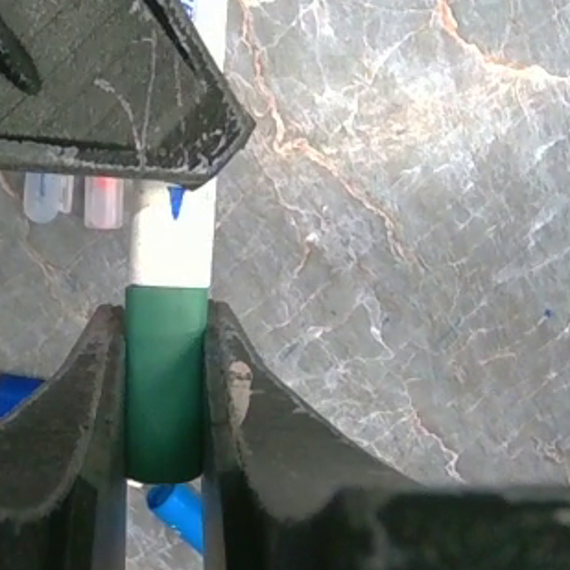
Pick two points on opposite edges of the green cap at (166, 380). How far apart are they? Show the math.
Physical size ~ 3.0 cm
Edges: (166, 286), (166, 482)
Size in the image = 482 - 286 = 196 px
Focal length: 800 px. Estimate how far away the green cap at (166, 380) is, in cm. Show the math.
Distance = focal length * physical size / size in the image = 800 * 3.0 / 196 = 12.2 cm
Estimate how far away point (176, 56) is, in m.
0.112
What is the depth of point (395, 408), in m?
0.293
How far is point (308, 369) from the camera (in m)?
0.287
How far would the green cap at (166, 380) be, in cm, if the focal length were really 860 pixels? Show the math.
Distance = focal length * physical size / size in the image = 860 * 3.0 / 196 = 13.2 cm
